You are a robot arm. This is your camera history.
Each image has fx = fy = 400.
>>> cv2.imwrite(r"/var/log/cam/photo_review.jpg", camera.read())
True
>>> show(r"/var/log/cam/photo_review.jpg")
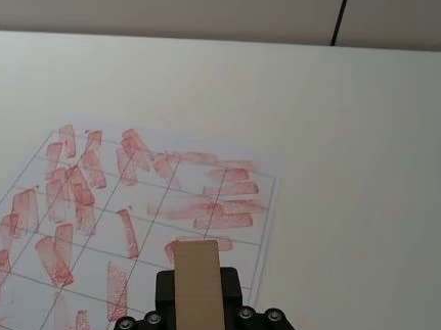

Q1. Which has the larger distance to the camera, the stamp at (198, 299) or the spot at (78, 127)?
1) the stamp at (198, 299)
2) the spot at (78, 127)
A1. 2) the spot at (78, 127)

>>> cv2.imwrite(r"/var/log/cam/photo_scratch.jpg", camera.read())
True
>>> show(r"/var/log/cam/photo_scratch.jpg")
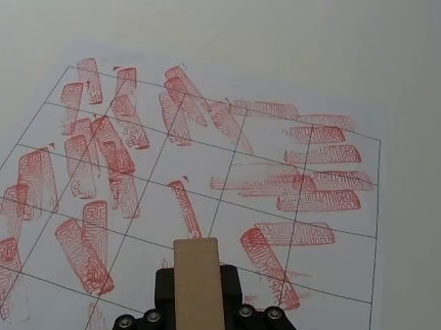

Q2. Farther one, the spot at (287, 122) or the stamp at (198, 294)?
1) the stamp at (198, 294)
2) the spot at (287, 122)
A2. 2) the spot at (287, 122)

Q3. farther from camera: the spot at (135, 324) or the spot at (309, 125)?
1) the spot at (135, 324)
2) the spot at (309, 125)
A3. 2) the spot at (309, 125)

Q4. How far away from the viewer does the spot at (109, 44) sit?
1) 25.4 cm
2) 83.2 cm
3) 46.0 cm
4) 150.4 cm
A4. 1) 25.4 cm

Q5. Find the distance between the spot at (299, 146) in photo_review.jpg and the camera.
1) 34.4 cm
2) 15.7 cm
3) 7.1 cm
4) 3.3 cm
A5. 1) 34.4 cm

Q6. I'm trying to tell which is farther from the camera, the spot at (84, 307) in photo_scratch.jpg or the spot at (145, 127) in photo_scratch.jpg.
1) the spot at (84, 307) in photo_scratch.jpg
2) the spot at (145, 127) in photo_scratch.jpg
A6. 2) the spot at (145, 127) in photo_scratch.jpg

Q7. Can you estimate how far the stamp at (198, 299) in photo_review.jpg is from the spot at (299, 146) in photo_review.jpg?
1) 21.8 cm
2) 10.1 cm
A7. 1) 21.8 cm

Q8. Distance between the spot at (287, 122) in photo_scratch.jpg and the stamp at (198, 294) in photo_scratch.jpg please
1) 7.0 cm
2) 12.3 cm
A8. 2) 12.3 cm

